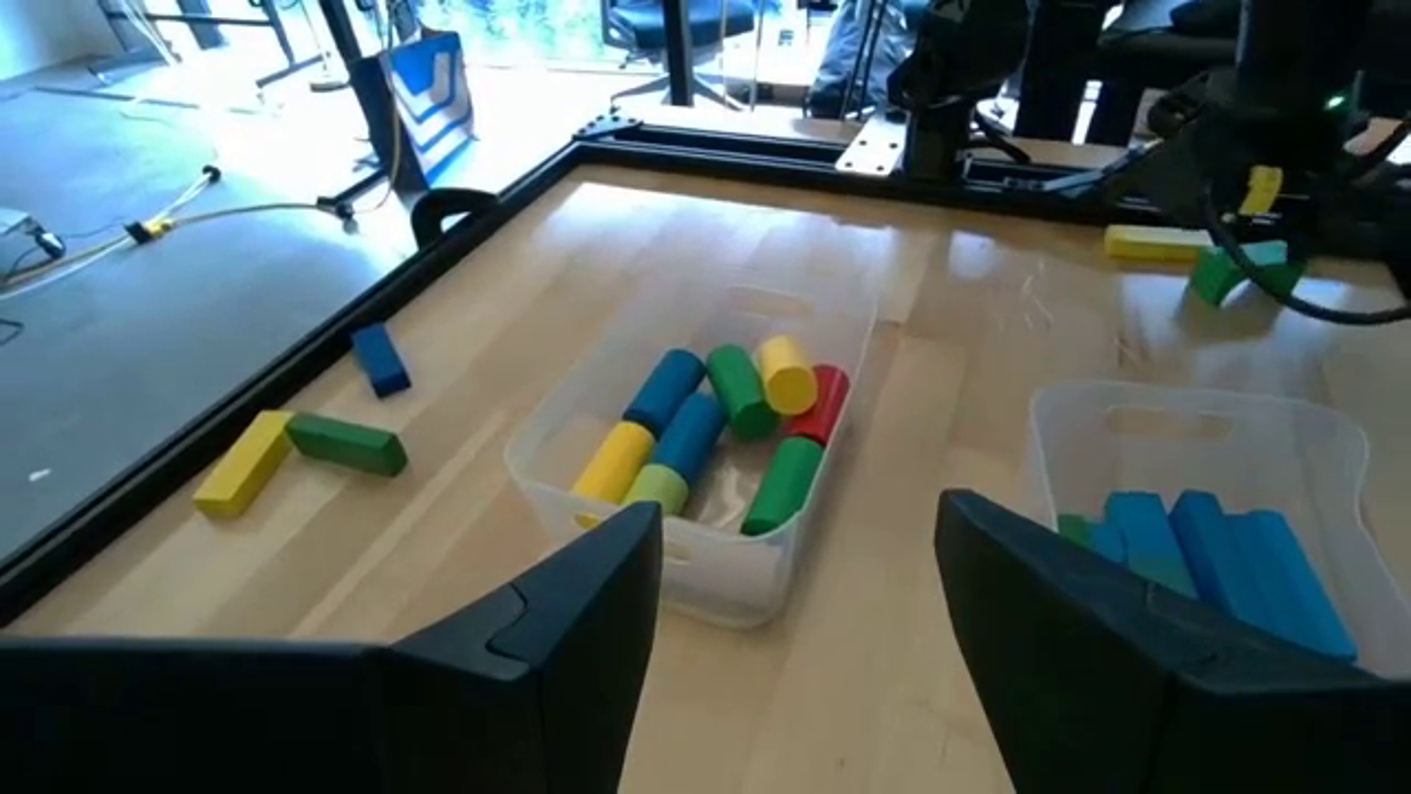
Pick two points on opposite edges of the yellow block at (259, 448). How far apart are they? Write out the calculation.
Real span ≈ 7.6 cm
Edge pixels: (210, 514), (287, 412)
Span in pixels = √((287 − 210)² + (514 − 412)²) = 128 px
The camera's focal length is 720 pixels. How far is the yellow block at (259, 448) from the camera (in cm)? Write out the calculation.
Distance = focal length × real span ÷ span in pixels = 720 × 7.6 ÷ 128 = 42.8 cm
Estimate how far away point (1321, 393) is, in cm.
44.7
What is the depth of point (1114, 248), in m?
0.577
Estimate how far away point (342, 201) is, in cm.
276.6
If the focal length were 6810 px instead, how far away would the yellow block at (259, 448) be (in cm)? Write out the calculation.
Distance = focal length × real span ÷ span in pixels = 6810 × 7.6 ÷ 128 = 404.3 cm
